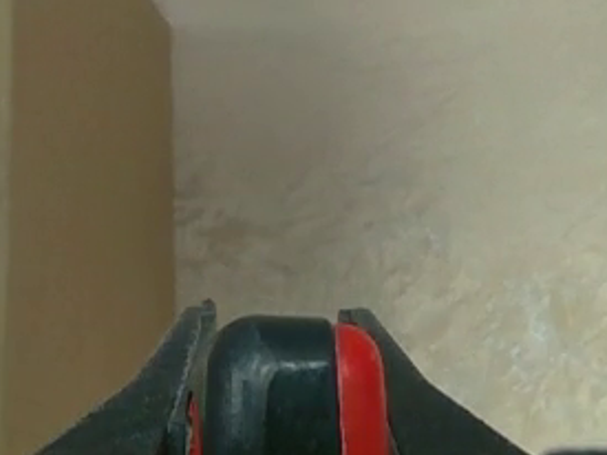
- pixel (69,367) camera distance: 27.5 centimeters
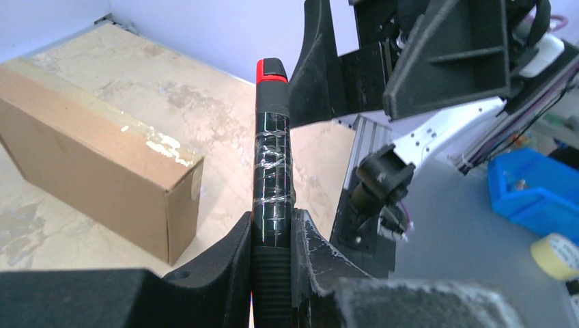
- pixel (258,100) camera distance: 14.5 centimeters
